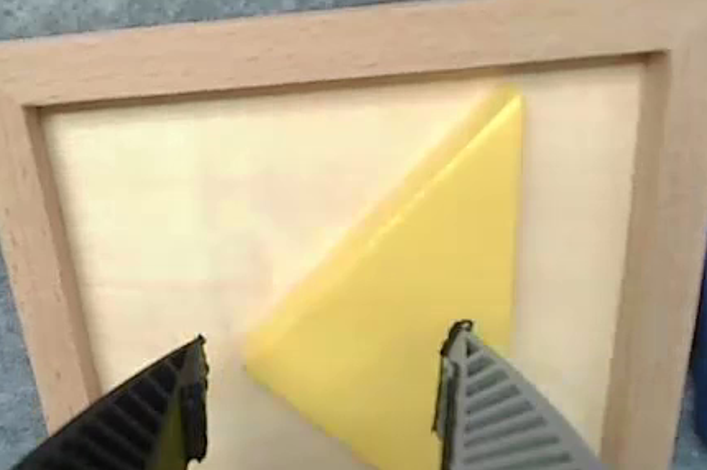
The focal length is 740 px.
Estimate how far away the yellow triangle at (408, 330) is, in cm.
13.8
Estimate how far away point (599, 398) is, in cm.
14.6
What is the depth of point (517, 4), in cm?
11.2
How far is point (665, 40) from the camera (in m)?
0.112
